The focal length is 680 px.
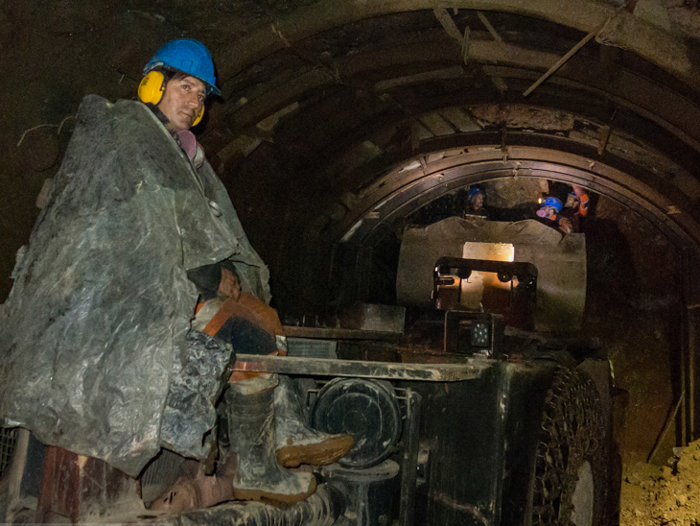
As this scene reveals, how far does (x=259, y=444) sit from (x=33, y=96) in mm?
2686

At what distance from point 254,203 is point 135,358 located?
4.63m

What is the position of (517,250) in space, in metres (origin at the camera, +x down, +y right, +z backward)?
(-0.18, 2.38, -9.71)

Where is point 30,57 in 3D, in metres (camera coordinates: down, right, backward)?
(-1.26, -1.96, -4.07)

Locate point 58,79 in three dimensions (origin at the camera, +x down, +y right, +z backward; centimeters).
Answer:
(-118, -187, -427)

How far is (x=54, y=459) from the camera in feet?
8.09

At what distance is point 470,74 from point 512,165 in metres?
3.93

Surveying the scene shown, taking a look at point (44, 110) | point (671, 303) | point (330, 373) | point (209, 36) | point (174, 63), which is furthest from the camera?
point (671, 303)

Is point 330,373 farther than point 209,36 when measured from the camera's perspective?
No

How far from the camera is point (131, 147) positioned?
8.91 ft

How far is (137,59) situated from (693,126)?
13.9 ft

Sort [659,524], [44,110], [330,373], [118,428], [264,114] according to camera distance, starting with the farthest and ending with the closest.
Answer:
1. [659,524]
2. [264,114]
3. [44,110]
4. [330,373]
5. [118,428]

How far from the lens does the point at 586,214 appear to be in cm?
1130

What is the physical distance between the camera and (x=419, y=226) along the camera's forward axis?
11.0 meters

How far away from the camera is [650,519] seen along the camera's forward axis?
27.4 ft

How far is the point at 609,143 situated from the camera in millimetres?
8035

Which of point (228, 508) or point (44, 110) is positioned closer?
point (228, 508)

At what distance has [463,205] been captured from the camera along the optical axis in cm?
1141

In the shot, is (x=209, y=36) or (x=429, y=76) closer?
(x=209, y=36)

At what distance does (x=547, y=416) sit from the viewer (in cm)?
368

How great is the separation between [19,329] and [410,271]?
7742 mm

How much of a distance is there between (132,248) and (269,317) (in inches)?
31.5

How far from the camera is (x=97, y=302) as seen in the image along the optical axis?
8.07ft
